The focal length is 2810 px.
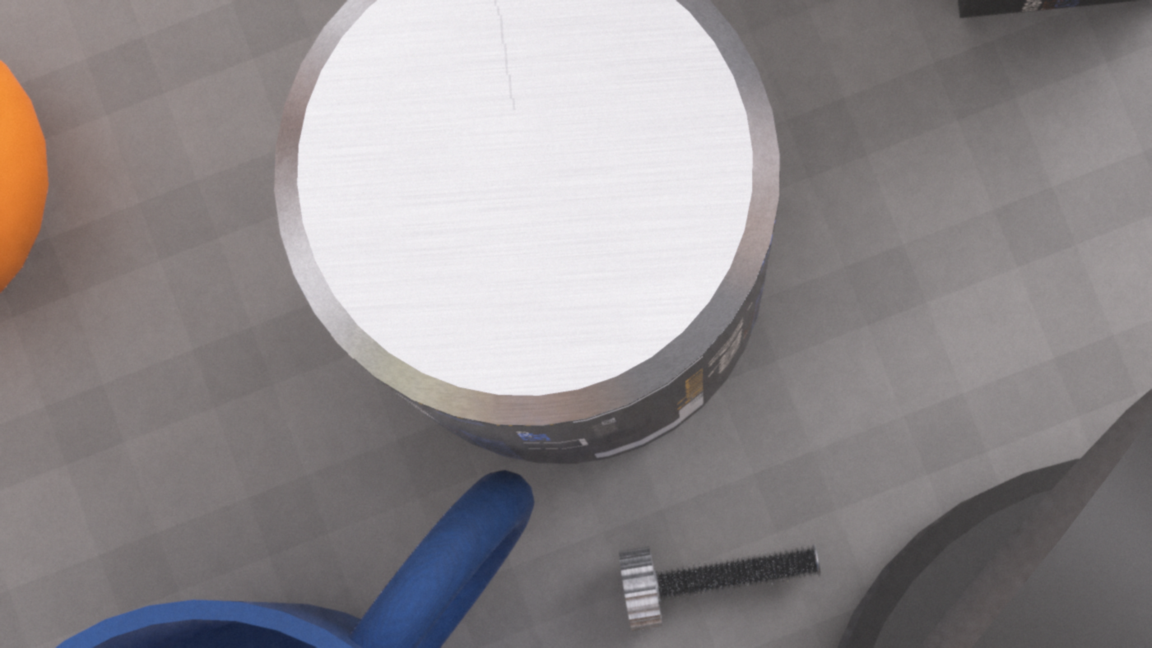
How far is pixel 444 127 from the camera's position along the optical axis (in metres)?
0.406

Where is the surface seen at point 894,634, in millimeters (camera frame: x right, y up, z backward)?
(53, -52, -470)

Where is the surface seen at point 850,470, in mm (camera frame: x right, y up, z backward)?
(50, -27, -508)

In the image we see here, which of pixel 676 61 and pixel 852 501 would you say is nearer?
pixel 676 61

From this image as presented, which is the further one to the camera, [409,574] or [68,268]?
[68,268]

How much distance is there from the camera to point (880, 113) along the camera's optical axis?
1.688 ft

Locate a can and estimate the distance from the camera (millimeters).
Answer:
(533,211), 404 millimeters

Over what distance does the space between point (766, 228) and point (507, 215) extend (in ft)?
0.123

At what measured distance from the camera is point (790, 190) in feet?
1.686

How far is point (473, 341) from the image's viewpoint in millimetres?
403

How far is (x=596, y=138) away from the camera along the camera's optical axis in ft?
1.329

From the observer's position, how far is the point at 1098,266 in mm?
510

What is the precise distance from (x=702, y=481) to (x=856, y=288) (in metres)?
0.045

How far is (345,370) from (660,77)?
129mm

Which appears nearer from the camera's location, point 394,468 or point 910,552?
point 910,552

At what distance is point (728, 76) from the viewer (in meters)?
0.405

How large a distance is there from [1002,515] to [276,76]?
0.516ft

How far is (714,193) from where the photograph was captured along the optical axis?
0.403 m
